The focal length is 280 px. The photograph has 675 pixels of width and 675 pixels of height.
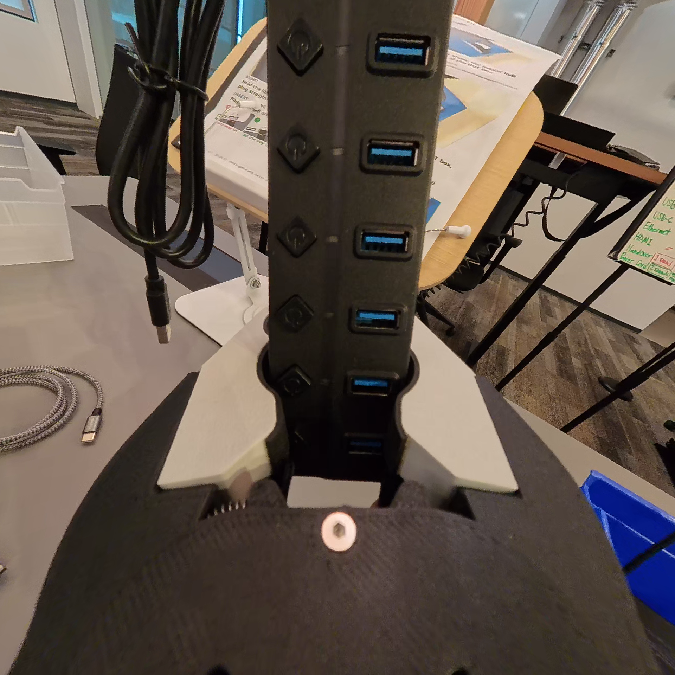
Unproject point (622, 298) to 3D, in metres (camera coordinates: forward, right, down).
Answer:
(3.422, 3.439, -0.474)

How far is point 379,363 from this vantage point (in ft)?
0.294

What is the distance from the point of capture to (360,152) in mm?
74

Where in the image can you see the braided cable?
(47, 394)

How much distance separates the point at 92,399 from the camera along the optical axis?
0.250 metres

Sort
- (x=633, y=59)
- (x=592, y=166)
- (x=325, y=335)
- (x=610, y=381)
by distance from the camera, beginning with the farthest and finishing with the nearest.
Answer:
(x=633, y=59) > (x=610, y=381) > (x=592, y=166) > (x=325, y=335)

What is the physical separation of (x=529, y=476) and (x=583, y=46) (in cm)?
455.0

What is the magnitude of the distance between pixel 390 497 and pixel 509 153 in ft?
0.977

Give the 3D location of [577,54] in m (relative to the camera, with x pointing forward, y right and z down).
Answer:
(2.785, 2.356, -2.782)

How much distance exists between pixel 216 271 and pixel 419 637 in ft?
1.606

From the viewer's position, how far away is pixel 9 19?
3.075 m

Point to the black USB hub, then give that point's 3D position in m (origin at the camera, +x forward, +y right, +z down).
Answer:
(340,219), at (0.079, 0.001, -0.033)

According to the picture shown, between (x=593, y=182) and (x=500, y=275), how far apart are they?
294.9 cm

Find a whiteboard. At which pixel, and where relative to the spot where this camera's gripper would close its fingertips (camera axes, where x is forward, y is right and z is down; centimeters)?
(654, 237), offset (74.2, 100.0, -30.0)

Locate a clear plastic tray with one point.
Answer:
[25, 204]

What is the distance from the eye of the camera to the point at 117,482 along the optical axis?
0.060 metres

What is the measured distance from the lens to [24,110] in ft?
10.367

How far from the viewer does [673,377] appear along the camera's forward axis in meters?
2.855

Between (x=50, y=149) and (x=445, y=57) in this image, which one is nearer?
(x=445, y=57)

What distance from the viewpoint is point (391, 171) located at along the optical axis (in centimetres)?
7.5

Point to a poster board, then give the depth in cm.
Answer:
(486, 146), 25.0 cm

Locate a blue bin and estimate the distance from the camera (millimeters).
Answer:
[639,548], 221 millimeters

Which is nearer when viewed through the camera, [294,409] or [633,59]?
[294,409]
